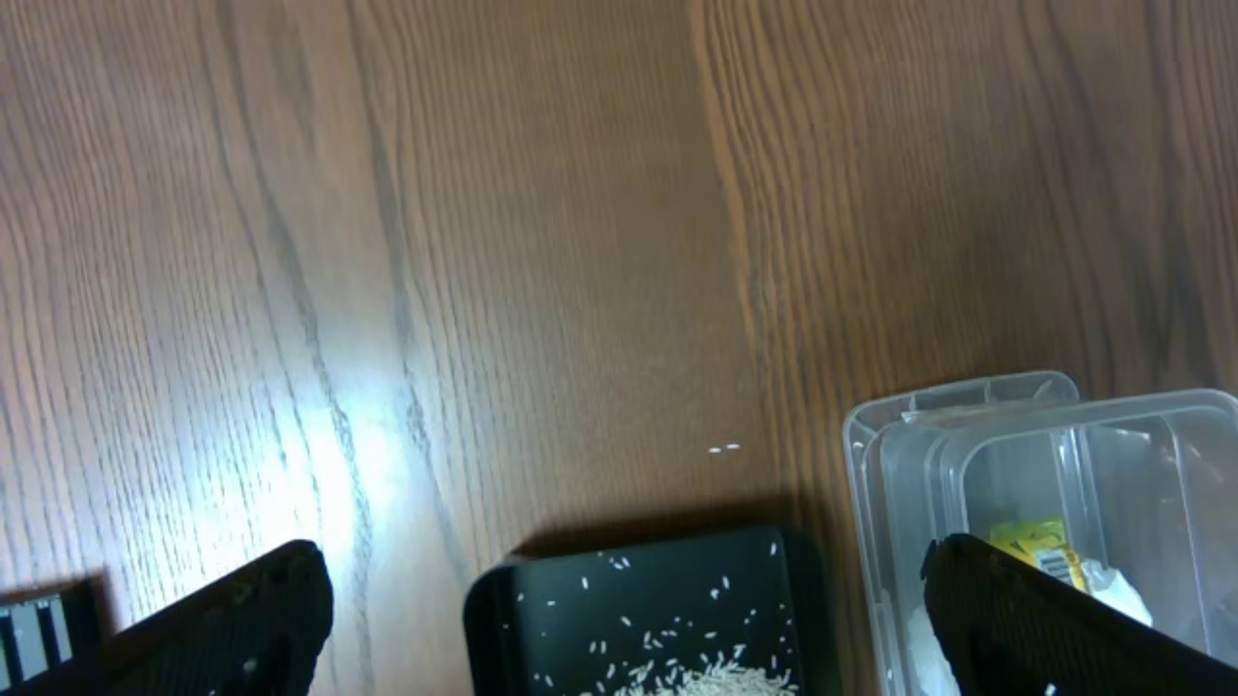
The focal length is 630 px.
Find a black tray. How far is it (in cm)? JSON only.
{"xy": [654, 582], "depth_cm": 36.0}
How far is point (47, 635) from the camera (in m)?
0.33
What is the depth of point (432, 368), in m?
0.36
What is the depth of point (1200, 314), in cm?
38.0
